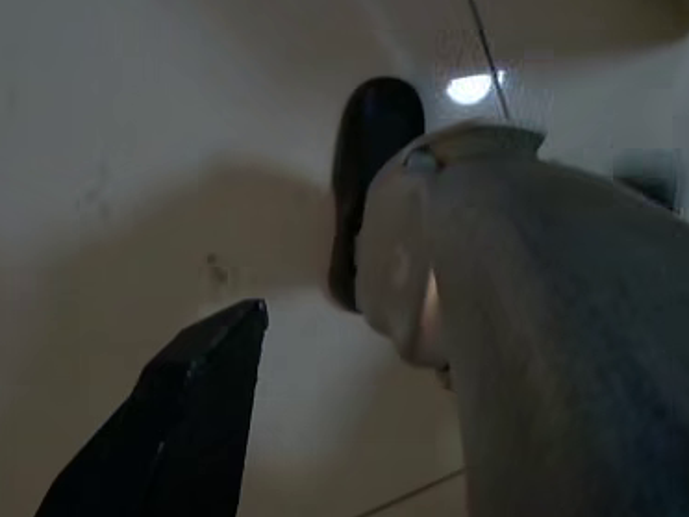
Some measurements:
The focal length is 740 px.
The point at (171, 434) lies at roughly 8.2 centimeters from the camera.
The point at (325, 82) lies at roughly 57.4 centimeters from the camera.
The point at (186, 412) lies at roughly 8.6 centimeters from the camera.
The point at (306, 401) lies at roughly 61.6 centimeters from the camera.
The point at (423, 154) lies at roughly 32.4 centimeters from the camera.
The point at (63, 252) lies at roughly 57.7 centimeters from the camera.
